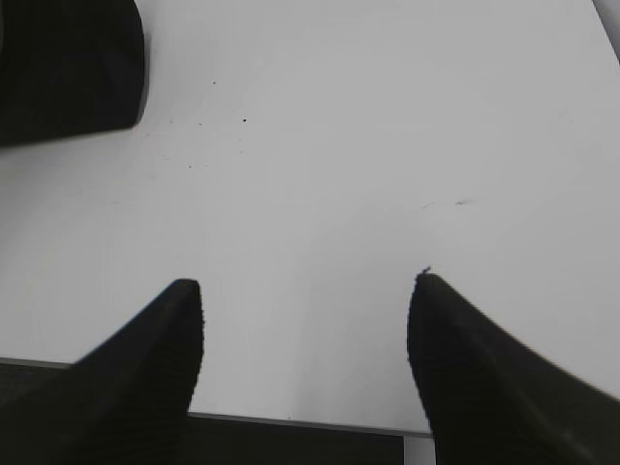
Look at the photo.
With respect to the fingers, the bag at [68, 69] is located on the left.
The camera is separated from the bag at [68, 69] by 40.3 cm.
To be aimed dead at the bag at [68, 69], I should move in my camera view up.
